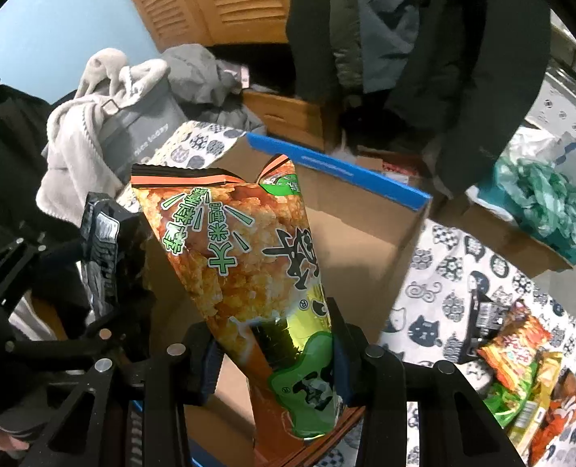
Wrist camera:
For this image, determine the depth of pixel (251, 227).
1. 17.9 cm 2. 4.2 cm 3. 8.7 cm
Answer:
3
For this image, determine the depth of pixel (221, 67).
1. 74.3 cm 2. 39.2 cm 3. 140.9 cm 4. 20.6 cm
Answer:
1
For this image, determine the depth of pixel (357, 252).
1. 56.7 cm 2. 9.0 cm 3. 16.6 cm 4. 30.7 cm
Answer:
4
For this image, determine the depth of pixel (236, 378).
1. 25.3 cm 2. 11.5 cm
Answer:
1
For this image, determine the depth of pixel (415, 171).
1. 11.4 cm 2. 20.1 cm 3. 62.2 cm 4. 35.3 cm
Answer:
3
For this image, determine the depth of pixel (305, 44).
1. 22.6 cm 2. 160.1 cm 3. 43.4 cm 4. 83.3 cm
Answer:
3
Report the depth value at pixel (158, 223).
1. 16.6 cm 2. 7.7 cm 3. 3.6 cm
Answer:
2
